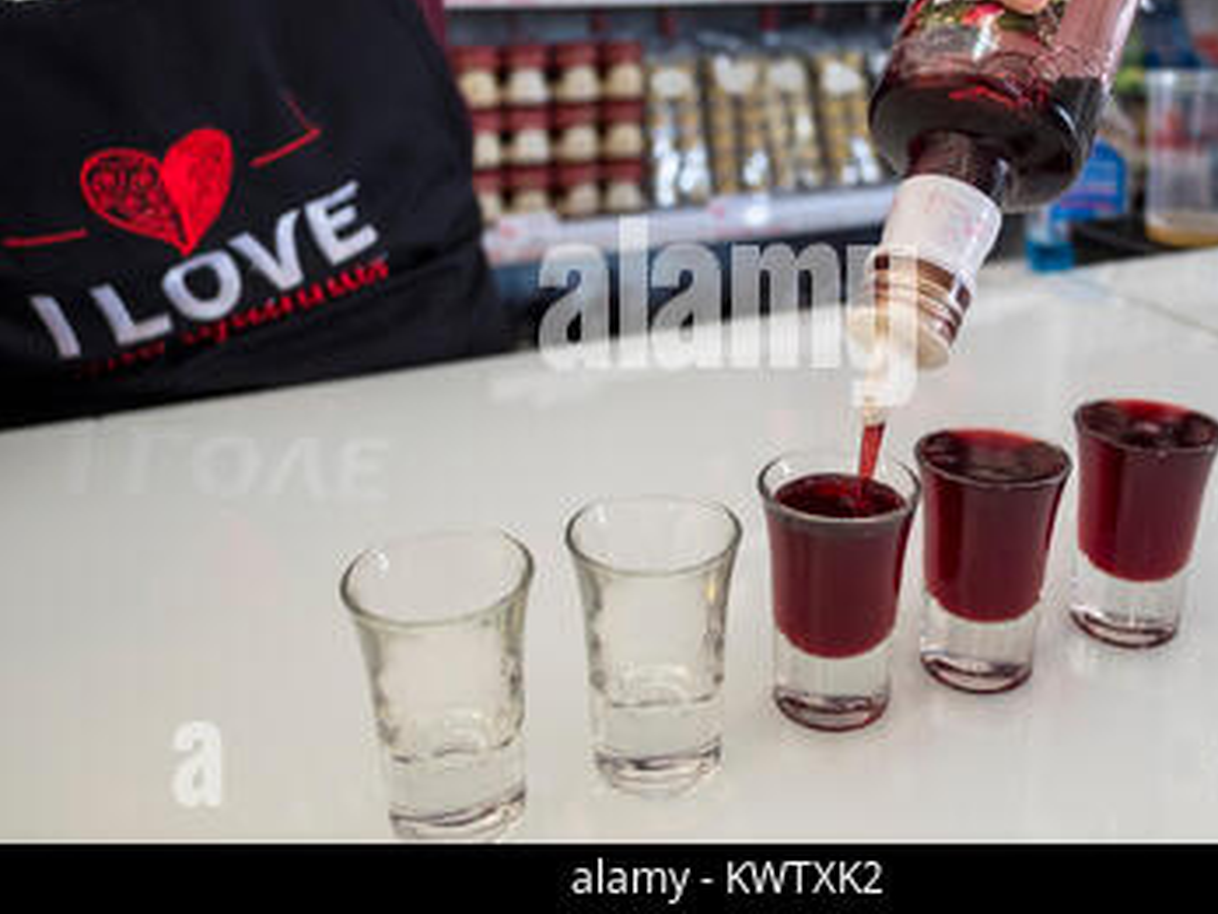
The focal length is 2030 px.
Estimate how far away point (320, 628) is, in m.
0.52
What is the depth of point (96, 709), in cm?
49.2
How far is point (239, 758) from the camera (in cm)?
47.9
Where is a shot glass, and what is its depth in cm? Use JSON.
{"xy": [446, 677], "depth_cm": 45.4}
